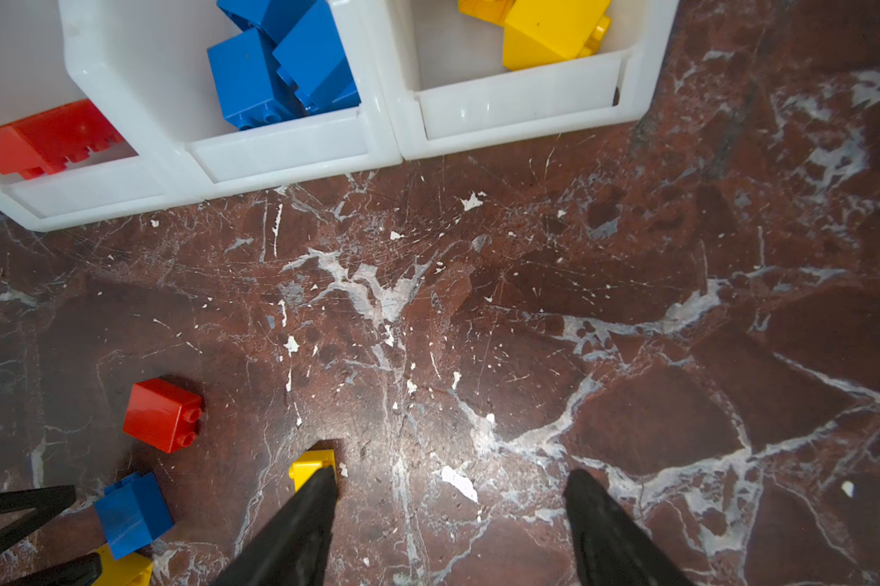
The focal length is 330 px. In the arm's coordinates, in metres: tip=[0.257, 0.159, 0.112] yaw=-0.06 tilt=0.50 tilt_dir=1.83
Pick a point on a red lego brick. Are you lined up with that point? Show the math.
Red lego brick: at (163, 411)
Where the gripper would land: (473, 385)
Error right in the picture: about -0.196 m
Error up in the picture: about -0.018 m
Picture right, in the arm's axes = (cos(yaw), sin(yaw)) = (cos(-0.06), sin(-0.06)) = (0.998, -0.060)
Picture up, in the arm's axes = (-sin(yaw), cos(yaw)) = (0.060, 0.998)
Move = error right * picture right + error up * picture up = -0.196 * (0.998, -0.060) + (-0.018) * (0.060, 0.998) = (-0.197, -0.006) m
Target = tip + move = (0.257, 0.159) + (-0.197, -0.006) = (0.060, 0.153) m
Distance to move = sqrt((-0.197)^2 + (-0.006)^2) = 0.197 m
Lined up (within 0.02 m)? 0.197 >= 0.02, so no
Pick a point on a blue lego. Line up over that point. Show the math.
Blue lego: at (134, 515)
Where the gripper would land: (473, 385)
Error right in the picture: about -0.219 m
Error up in the picture: about -0.082 m
Picture right, in the arm's axes = (cos(yaw), sin(yaw)) = (cos(-0.06), sin(-0.06)) = (0.998, -0.060)
Picture up, in the arm's axes = (-sin(yaw), cos(yaw)) = (0.060, 0.998)
Move = error right * picture right + error up * picture up = -0.219 * (0.998, -0.060) + (-0.082) * (0.060, 0.998) = (-0.223, -0.069) m
Target = tip + move = (0.257, 0.159) + (-0.223, -0.069) = (0.034, 0.090) m
Distance to move = sqrt((-0.223)^2 + (-0.069)^2) = 0.233 m
Lined up already (within 0.02 m)? 0.233 >= 0.02, so no
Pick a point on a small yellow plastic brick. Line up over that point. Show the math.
Small yellow plastic brick: at (554, 31)
Where the gripper would land: (473, 385)
Error right in the picture: about 0.042 m
Error up in the picture: about 0.167 m
Picture right, in the arm's axes = (cos(yaw), sin(yaw)) = (cos(-0.06), sin(-0.06)) = (0.998, -0.060)
Picture up, in the arm's axes = (-sin(yaw), cos(yaw)) = (0.060, 0.998)
Move = error right * picture right + error up * picture up = 0.042 * (0.998, -0.060) + 0.167 * (0.060, 0.998) = (0.052, 0.164) m
Target = tip + move = (0.257, 0.159) + (0.052, 0.164) = (0.309, 0.323) m
Distance to move = sqrt(0.052^2 + 0.164^2) = 0.172 m
Lined up already (within 0.02 m)? 0.172 >= 0.02, so no
